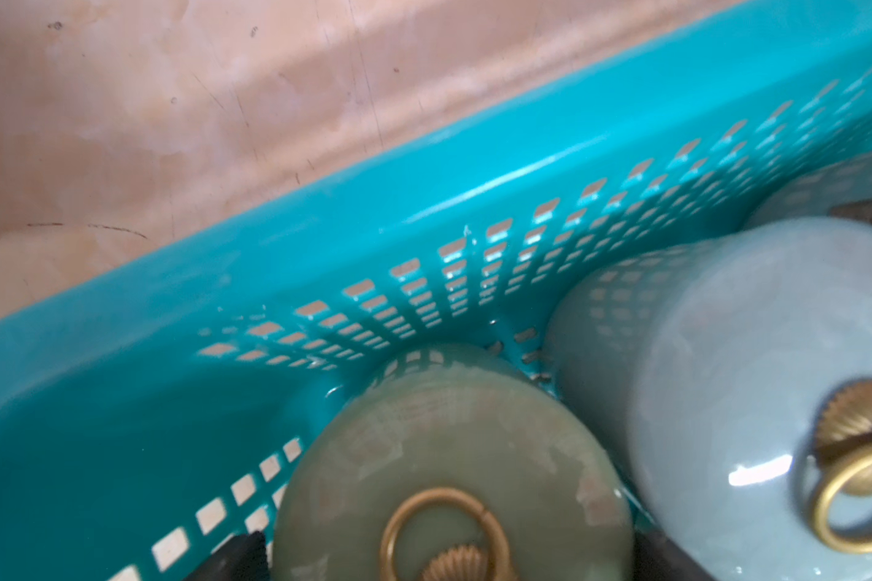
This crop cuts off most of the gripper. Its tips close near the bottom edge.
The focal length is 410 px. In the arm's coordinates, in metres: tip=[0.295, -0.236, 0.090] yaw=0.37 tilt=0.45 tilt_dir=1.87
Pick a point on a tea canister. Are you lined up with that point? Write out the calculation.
Tea canister: pixel (456, 527)
Going straight down, the gripper lands at: (443, 556)
Gap right in the image ≈ 0.001 m
Gap up in the image ≈ 0.014 m
Image right, in the arm's axes = (cos(yaw), sin(yaw)) = (cos(0.37), sin(0.37)) = (0.932, 0.362)
Image up, in the arm's axes = (-sin(yaw), cos(yaw)) = (-0.362, 0.932)
Move = gap right × image right + gap up × image up = 0.001 × (0.932, 0.362) + 0.014 × (-0.362, 0.932) = (-0.004, 0.013) m
New position = tip + move = (0.295, -0.236) + (-0.004, 0.013) = (0.291, -0.223) m
Length of the move = √((-0.004)² + 0.013²) = 0.014 m
Lined up (within 0.02 m)? 0.014 < 0.02, so yes
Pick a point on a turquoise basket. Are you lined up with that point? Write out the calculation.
Turquoise basket: pixel (104, 438)
Going straight down, the gripper lands at: (443, 556)
Gap right in the image ≈ -0.074 m
Gap up in the image ≈ 0.028 m
Image right, in the arm's axes = (cos(yaw), sin(yaw)) = (cos(0.37), sin(0.37)) = (0.932, 0.362)
Image up, in the arm's axes = (-sin(yaw), cos(yaw)) = (-0.362, 0.932)
Move = gap right × image right + gap up × image up = -0.074 × (0.932, 0.362) + 0.028 × (-0.362, 0.932) = (-0.079, -0.001) m
New position = tip + move = (0.295, -0.236) + (-0.079, -0.001) = (0.216, -0.237) m
Length of the move = √((-0.079)² + (-0.001)²) = 0.079 m
Lined up (within 0.02 m)? 0.079 ≥ 0.02, so no
